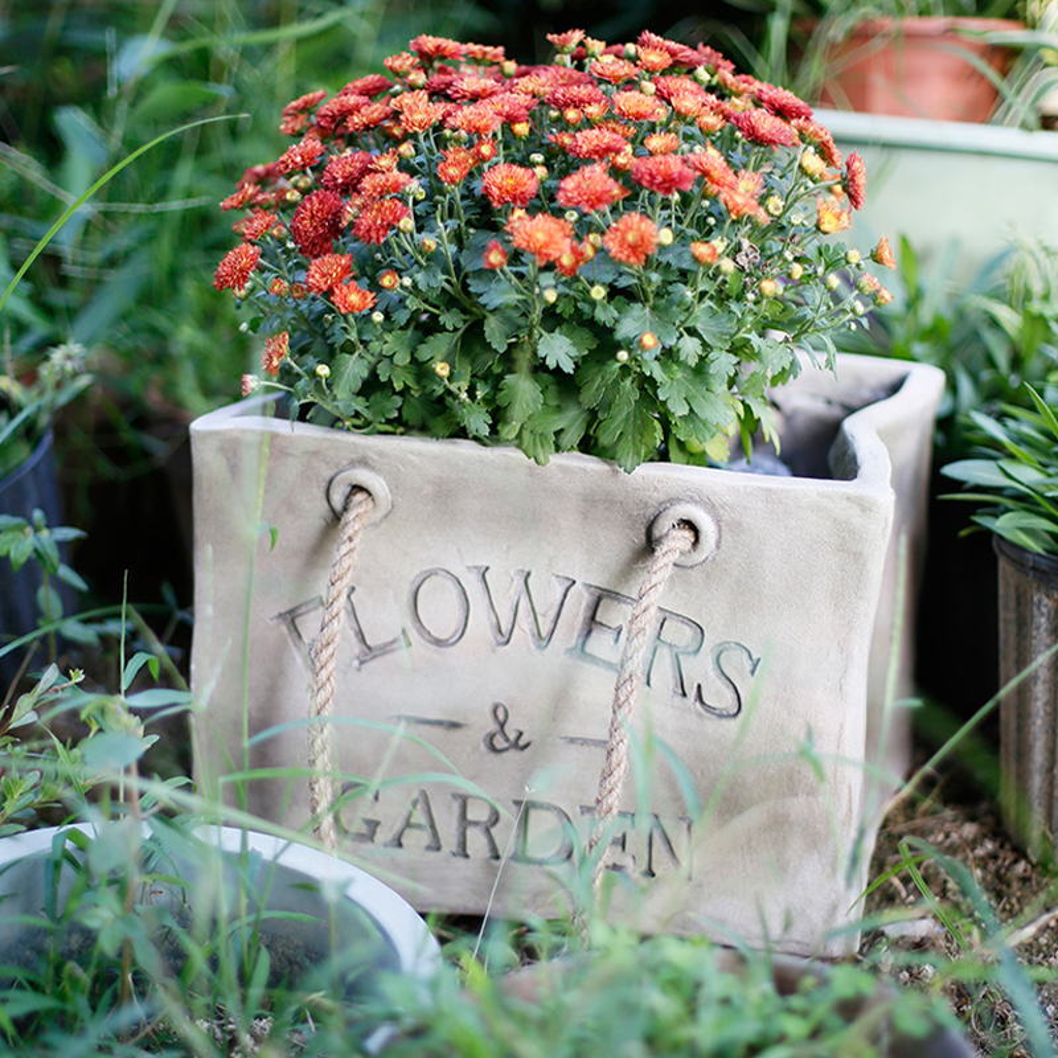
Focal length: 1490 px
- Tell me the width of the twisted rope at (630, 685) in the real world. In cm, please. Tell me briefly.
- Probably around 0.8 centimetres.
- longest dimension the cement pot at (546, 653)
In cm, please. Tell me briefly.
- Roughly 28.7 centimetres.
- Find the true width of the metal grommet at (696, 524). In cm, please. Tell me briefly.
- Roughly 2.7 centimetres.
- How much length does the planter rim at (847, 448) have in cm? Tell me briefly.
- around 31.8 centimetres
- 14 centimetres wide hole, the potted plant at (628, 429) pass or not
- no
